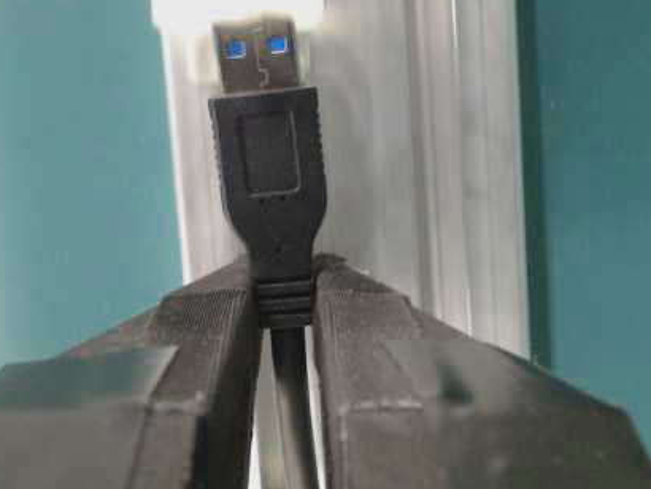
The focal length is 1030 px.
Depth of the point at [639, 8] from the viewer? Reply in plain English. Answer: Close to 20.0 centimeters.
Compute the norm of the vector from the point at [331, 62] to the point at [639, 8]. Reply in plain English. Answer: I get 6.2 centimeters.
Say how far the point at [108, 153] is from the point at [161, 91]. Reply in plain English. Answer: roughly 1.6 centimeters
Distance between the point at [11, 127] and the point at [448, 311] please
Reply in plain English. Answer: They're about 9.1 centimeters apart.
